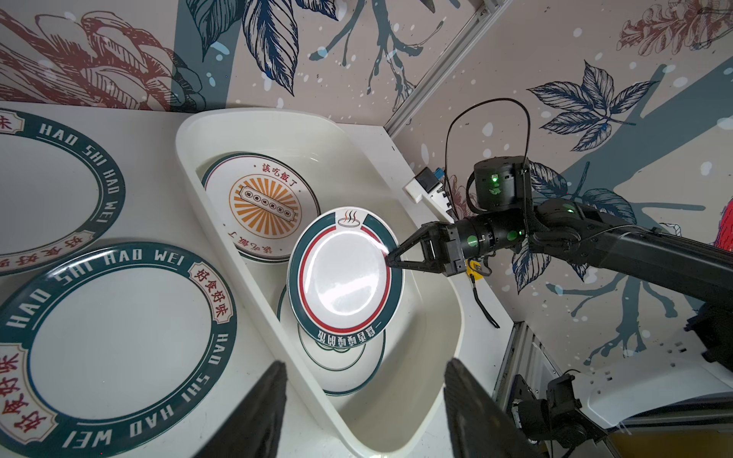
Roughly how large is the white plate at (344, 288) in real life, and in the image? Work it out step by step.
Physical span ≈ 17.8 cm
Edge pixels: (330, 211), (358, 344)
Span in pixels = √((358 - 330)² + (344 - 211)²) = 136 px
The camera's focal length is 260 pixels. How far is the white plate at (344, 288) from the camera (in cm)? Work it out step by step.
Depth = focal length · physical span / span in pixels = 260 · 17.8 / 136 = 34.0 cm
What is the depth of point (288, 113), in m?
0.441
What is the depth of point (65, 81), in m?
0.322
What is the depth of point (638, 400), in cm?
38.3
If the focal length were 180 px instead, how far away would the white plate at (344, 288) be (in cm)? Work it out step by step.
Depth = focal length · physical span / span in pixels = 180 · 17.8 / 136 = 23.6 cm
